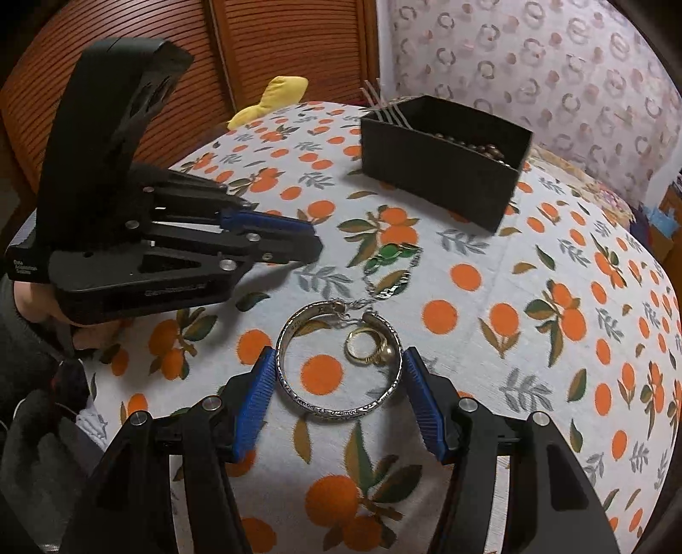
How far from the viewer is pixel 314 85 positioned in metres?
0.84

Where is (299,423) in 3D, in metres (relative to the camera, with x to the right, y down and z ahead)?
(-0.019, 0.065, 0.112)

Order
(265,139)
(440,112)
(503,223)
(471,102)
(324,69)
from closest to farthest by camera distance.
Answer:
(503,223) < (440,112) < (265,139) < (324,69) < (471,102)

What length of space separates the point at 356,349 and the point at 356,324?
14 mm

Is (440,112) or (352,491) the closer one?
(352,491)

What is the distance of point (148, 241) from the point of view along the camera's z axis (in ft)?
0.30

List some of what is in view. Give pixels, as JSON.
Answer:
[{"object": "silver bangle", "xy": [337, 411]}, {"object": "gold ring", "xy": [367, 346]}]

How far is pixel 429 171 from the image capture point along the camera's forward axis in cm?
17.3

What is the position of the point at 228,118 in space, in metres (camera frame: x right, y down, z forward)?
(-0.382, -0.585, 0.708)

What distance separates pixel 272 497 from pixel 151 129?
0.89m

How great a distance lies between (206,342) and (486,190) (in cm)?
20.5

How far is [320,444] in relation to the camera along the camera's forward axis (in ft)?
0.35

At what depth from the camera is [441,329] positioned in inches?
5.26

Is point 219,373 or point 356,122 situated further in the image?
point 356,122

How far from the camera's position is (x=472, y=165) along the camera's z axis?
0.475ft

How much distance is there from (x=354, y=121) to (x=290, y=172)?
157 mm

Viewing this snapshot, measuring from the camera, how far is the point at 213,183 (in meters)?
0.15

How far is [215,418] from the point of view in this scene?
0.07m
